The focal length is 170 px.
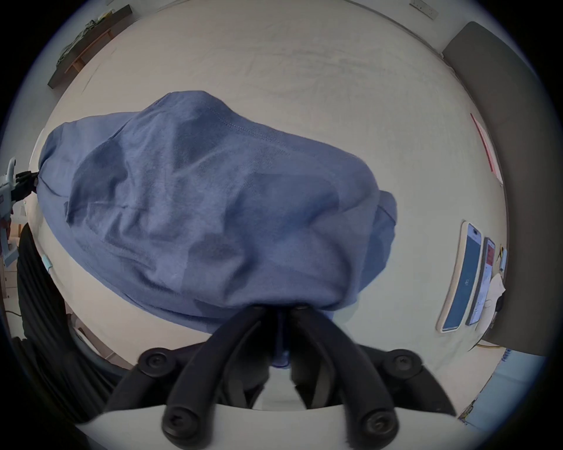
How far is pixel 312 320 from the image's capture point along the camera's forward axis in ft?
0.253

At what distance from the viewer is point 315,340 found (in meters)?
0.061

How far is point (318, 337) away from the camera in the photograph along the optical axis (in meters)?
0.062
